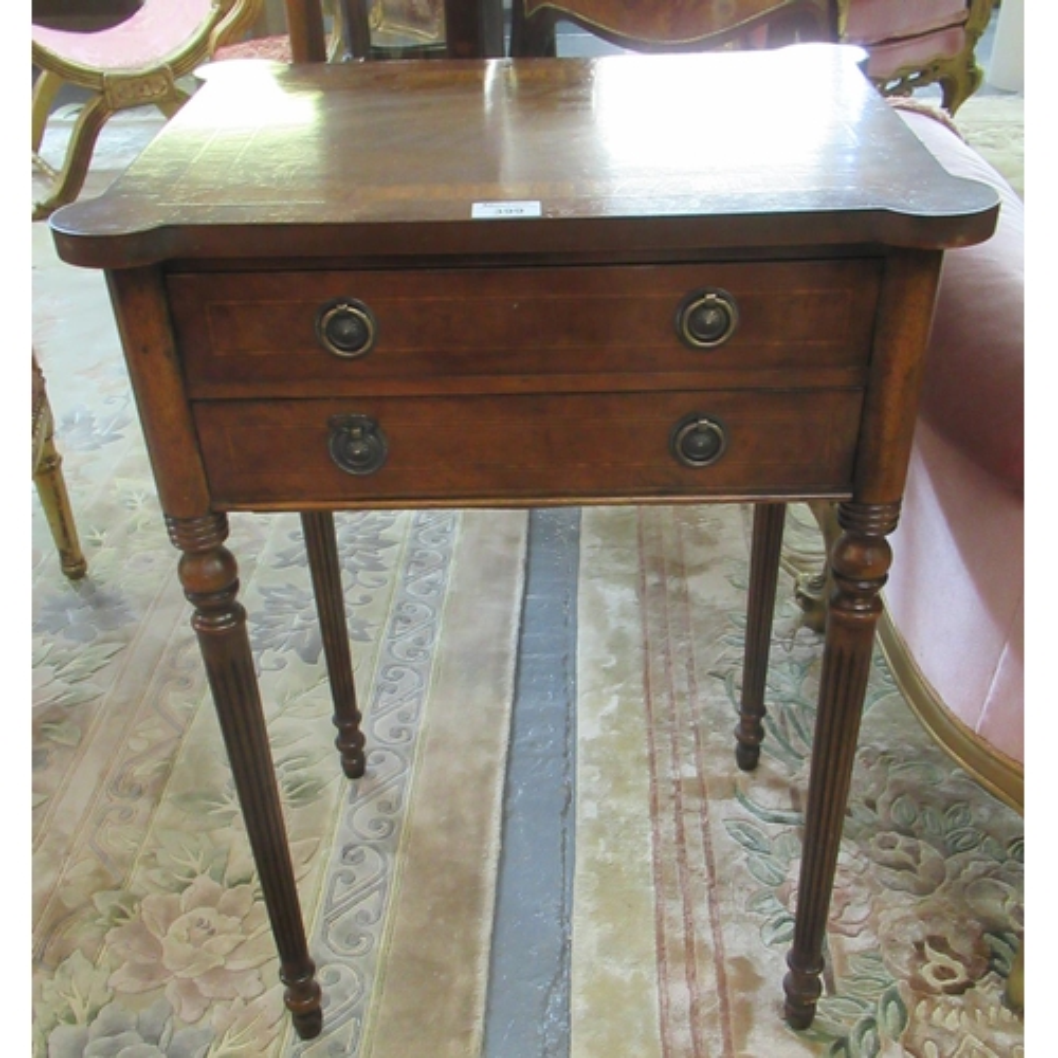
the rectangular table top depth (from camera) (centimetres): 89.6
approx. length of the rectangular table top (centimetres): 50.0
